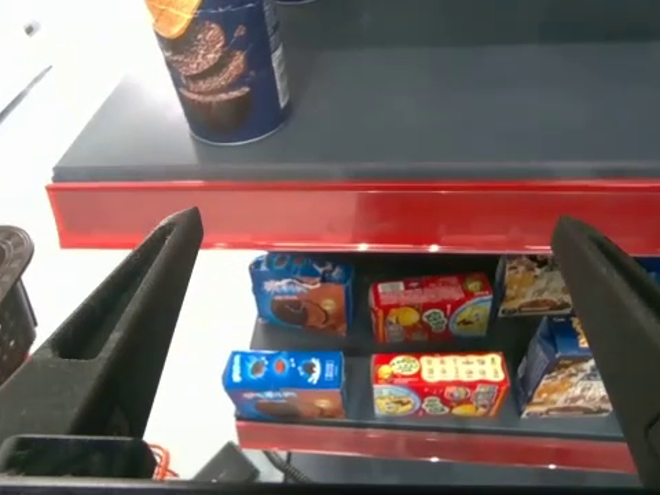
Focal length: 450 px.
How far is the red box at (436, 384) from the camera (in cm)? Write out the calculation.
Physical size ≈ 14.2 cm
Endpoints: (373, 384), (508, 384)
Size in the image = 508 − 373 = 135 px
Distance = focal length × physical size ÷ size in the image = 450 × 14.2 ÷ 135 = 47.3 cm
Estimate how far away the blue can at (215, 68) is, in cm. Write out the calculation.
Physical size ≈ 5.9 cm
Endpoints: (171, 75), (283, 58)
Size in the image = √((283 − 171)² + (75 − 58)²) = 113 px
Distance = focal length × physical size ÷ size in the image = 450 × 5.9 ÷ 113 = 23.5 cm
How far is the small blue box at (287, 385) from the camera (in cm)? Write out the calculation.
Physical size ≈ 12.9 cm
Endpoints: (224, 385), (343, 385)
Size in the image = 343 − 224 = 119 px
Distance = focal length × physical size ÷ size in the image = 450 × 12.9 ÷ 119 = 48.8 cm
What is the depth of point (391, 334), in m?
0.571
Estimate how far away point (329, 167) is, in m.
0.239
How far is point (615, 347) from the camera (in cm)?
9.7
